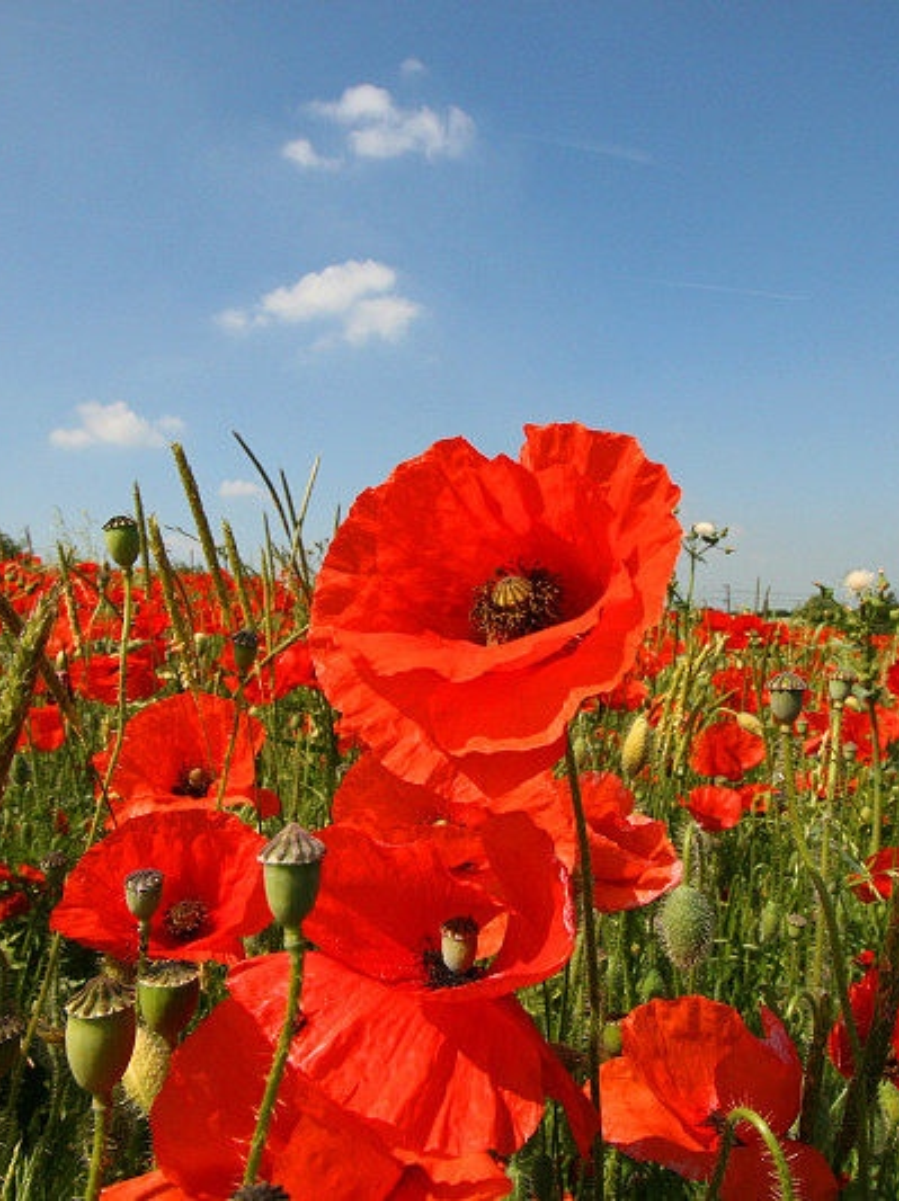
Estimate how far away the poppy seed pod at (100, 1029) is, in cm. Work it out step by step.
Edge pixels: (100, 975), (100, 1098)
Actual size ≈ 2.1 cm
Size in pixels = 1098 − 975 = 123 px
Focal length ≈ 1150 px
Distance from the camera = focal length × actual size / size in pixels = 1150 × 2.1 / 123 = 19.6 cm
